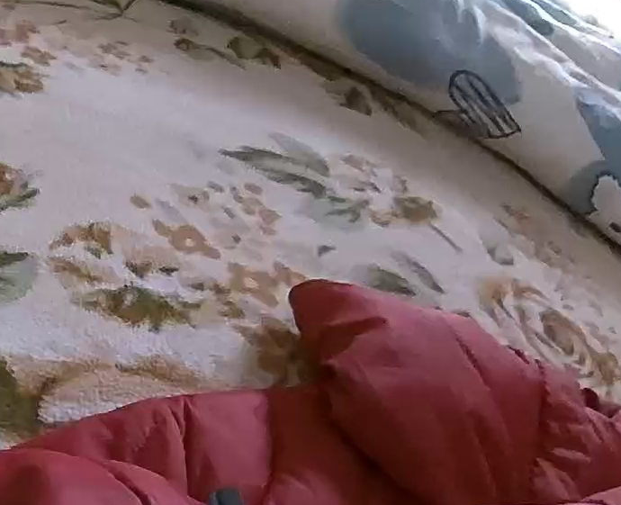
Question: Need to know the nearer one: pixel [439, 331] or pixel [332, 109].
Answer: Pixel [439, 331].

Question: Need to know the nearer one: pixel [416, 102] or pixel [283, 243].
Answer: Pixel [283, 243].

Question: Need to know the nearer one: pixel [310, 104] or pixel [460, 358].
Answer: Pixel [460, 358].

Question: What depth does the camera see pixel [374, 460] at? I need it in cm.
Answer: 23.5 centimeters.

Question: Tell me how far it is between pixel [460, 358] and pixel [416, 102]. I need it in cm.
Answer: 41.7 centimeters.

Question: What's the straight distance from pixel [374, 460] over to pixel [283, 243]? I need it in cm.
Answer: 14.6 centimeters.

